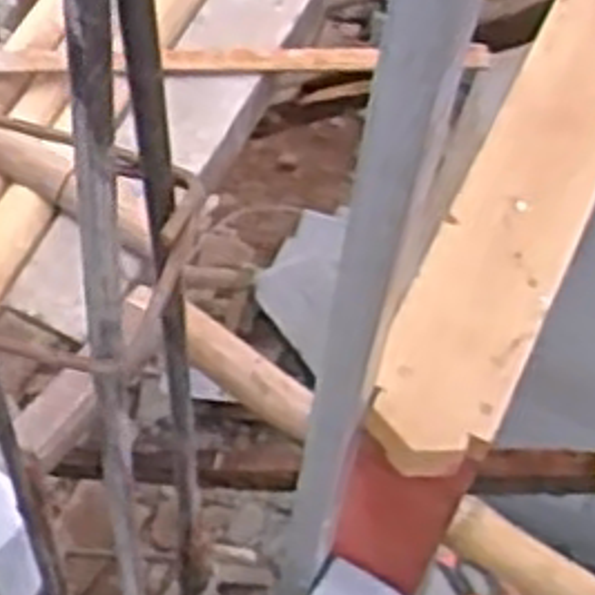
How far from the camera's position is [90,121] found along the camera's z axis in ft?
0.723

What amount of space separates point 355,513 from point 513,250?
12.05 inches

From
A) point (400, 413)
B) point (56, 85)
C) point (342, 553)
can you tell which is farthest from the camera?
point (56, 85)

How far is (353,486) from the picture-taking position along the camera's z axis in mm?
1176

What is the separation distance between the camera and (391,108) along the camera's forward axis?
0.676 metres

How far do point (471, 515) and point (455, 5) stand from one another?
804 mm

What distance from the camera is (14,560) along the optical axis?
0.674 meters

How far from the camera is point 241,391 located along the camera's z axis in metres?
1.408

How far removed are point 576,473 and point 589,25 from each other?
386 mm

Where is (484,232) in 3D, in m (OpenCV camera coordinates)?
(0.147, -0.051, 1.050)

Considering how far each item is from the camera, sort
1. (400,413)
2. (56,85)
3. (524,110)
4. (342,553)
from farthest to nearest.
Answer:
1. (56,85)
2. (342,553)
3. (524,110)
4. (400,413)

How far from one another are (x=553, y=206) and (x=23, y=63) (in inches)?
27.52

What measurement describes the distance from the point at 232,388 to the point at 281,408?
57mm

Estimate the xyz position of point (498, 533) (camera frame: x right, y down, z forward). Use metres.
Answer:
(0.192, 0.227, 1.307)

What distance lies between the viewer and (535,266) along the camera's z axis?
1038mm

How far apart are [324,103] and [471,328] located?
3.342ft

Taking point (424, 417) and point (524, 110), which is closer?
point (424, 417)

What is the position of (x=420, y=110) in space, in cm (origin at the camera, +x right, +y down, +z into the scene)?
(6.2, -9.4, 66.5)

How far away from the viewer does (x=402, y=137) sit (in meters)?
0.688

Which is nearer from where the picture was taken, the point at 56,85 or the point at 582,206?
the point at 582,206

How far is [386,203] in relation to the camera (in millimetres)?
740

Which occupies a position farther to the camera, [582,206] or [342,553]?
[342,553]

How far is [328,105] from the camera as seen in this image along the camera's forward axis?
78.88 inches
